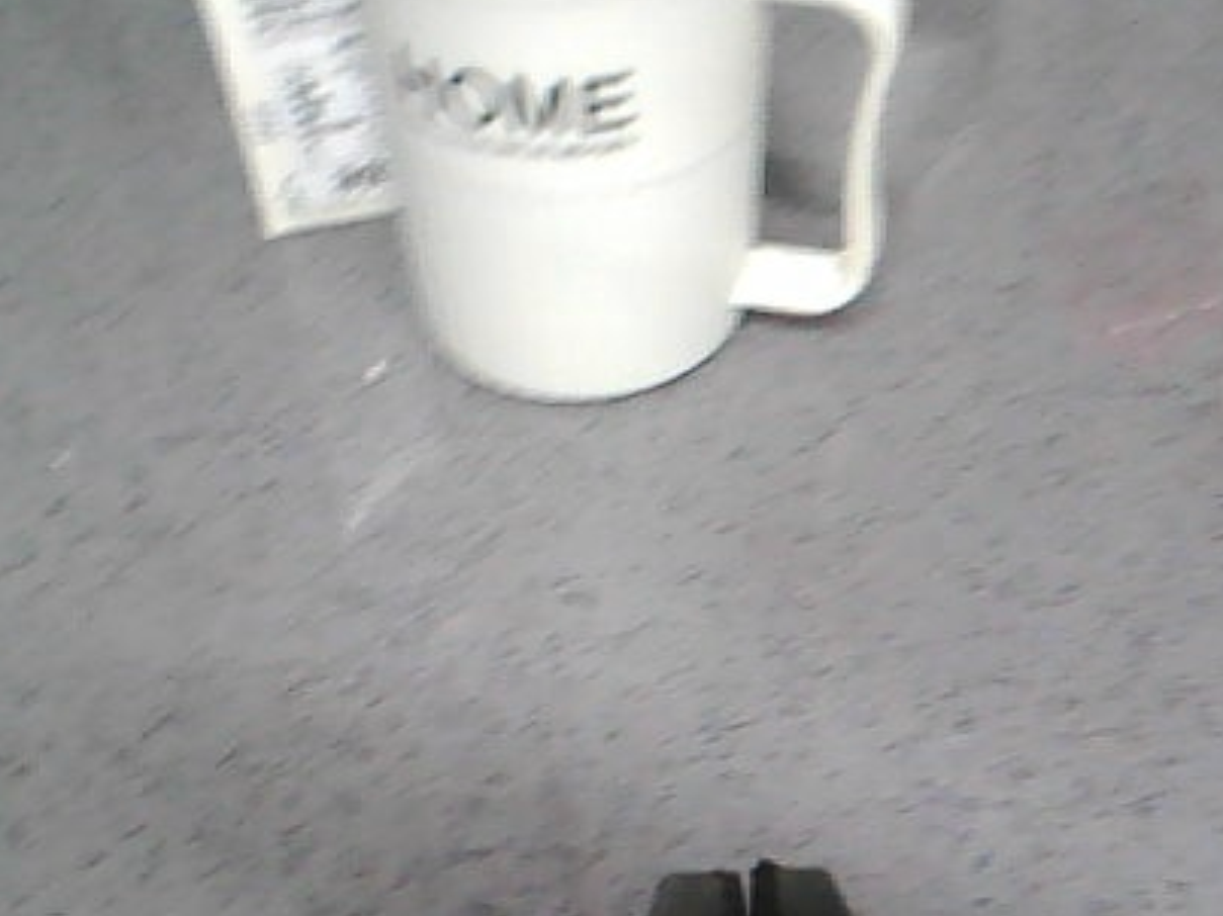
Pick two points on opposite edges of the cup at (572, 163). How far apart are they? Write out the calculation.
Physical size ≈ 9.7 cm
Opposite edges: (396, 163), (878, 163)
Size in pixels = 878 - 396 = 482 px
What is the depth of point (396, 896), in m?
0.251
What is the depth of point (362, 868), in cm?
25.4
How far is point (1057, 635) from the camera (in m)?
0.288
